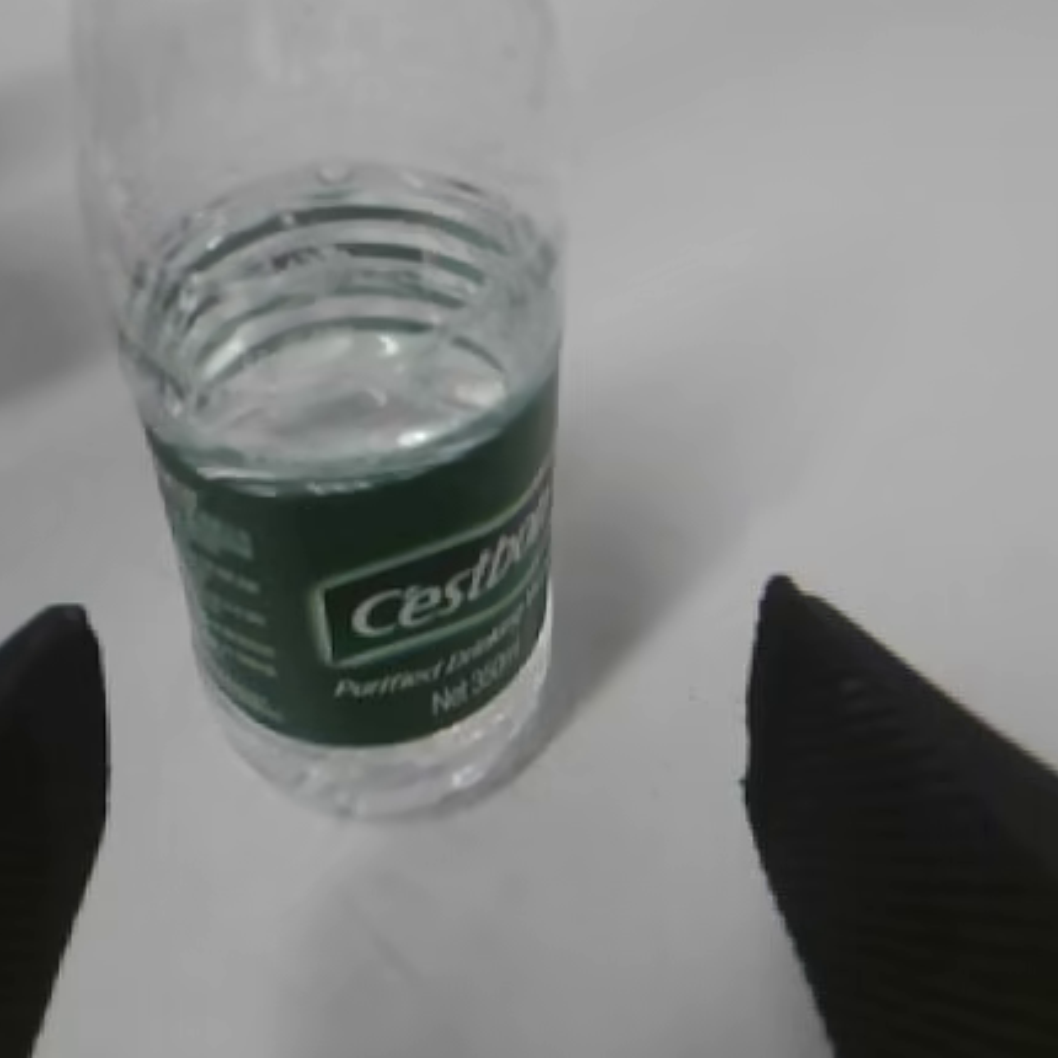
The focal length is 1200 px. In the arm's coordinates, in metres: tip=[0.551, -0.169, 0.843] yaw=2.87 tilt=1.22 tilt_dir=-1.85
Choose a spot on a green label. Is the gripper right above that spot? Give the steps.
Green label: at (365, 616)
Going straight down, the gripper lands at: (405, 979)
Gap right in the image ≈ -0.006 m
Gap up in the image ≈ 0.023 m
Image right, in the arm's axes = (cos(yaw), sin(yaw)) = (cos(2.87), sin(2.87)) = (-0.963, 0.268)
Image up, in the arm's axes = (-sin(yaw), cos(yaw)) = (-0.268, -0.963)
Move = gap right × image right + gap up × image up = -0.006 × (-0.963, 0.268) + 0.023 × (-0.268, -0.963) = (0.000, -0.024) m
Target = tip + move = (0.551, -0.169) + (0.000, -0.024) = (0.551, -0.193) m
Distance to move = √(0.000² + (-0.024)²) = 0.024 m
Lined up (within 0.02 m)? 0.024 ≥ 0.02, so no
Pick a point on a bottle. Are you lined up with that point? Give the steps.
Bottle: at (316, 55)
Going straight down, the gripper lands at: (405, 979)
Gap right in the image ≈ -0.029 m
Gap up in the image ≈ 0.303 m
Image right, in the arm's axes = (cos(yaw), sin(yaw)) = (cos(2.87), sin(2.87)) = (-0.963, 0.268)
Image up, in the arm's axes = (-sin(yaw), cos(yaw)) = (-0.268, -0.963)
Move = gap right × image right + gap up × image up = -0.029 × (-0.963, 0.268) + 0.303 × (-0.268, -0.963) = (-0.053, -0.300) m
Target = tip + move = (0.551, -0.169) + (-0.053, -0.300) = (0.498, -0.469) m
Distance to move = √((-0.053)² + (-0.300)²) = 0.305 m
Lined up (within 0.02 m)? 0.305 ≥ 0.02, so no
